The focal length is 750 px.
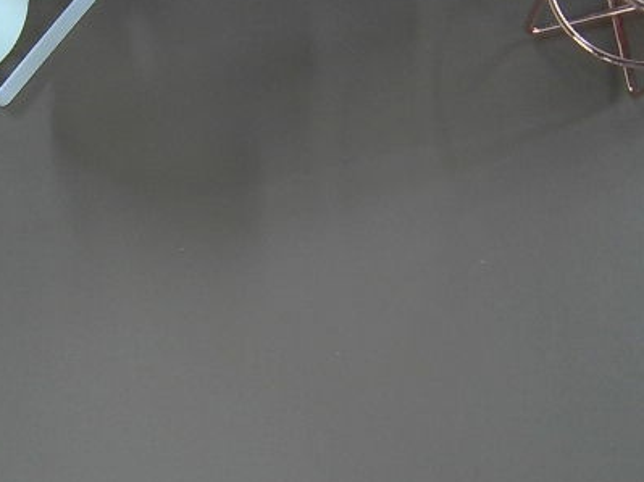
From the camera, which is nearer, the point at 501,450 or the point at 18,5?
the point at 18,5

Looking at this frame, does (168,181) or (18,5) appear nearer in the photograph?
(18,5)

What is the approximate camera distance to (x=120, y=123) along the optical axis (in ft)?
1.335

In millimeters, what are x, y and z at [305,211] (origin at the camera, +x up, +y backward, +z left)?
(15, -393, 8)

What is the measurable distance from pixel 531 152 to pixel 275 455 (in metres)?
0.204

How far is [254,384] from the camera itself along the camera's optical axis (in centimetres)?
39.1

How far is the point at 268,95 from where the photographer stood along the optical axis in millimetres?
399

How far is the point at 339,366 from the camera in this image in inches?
15.21

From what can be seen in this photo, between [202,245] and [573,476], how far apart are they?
0.731 ft

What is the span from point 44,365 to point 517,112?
283 millimetres

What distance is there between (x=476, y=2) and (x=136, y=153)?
0.637 ft

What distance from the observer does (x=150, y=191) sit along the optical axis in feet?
1.321

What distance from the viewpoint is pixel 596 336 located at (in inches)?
14.69

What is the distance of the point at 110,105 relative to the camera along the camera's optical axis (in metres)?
0.408

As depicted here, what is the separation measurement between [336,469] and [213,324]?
3.90 inches

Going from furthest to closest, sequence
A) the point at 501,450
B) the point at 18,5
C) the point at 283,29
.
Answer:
the point at 283,29, the point at 501,450, the point at 18,5

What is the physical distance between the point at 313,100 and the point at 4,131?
172 millimetres

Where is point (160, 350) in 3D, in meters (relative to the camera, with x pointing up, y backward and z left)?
(-0.059, -0.397, 0.086)

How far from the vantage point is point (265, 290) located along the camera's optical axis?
1.289 feet

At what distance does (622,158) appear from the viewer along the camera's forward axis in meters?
0.377

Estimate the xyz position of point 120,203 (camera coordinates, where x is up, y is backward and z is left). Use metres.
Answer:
(0.020, -0.404, 0.109)

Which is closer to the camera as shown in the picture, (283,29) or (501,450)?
(501,450)

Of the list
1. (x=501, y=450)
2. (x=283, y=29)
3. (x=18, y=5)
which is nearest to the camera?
(x=18, y=5)
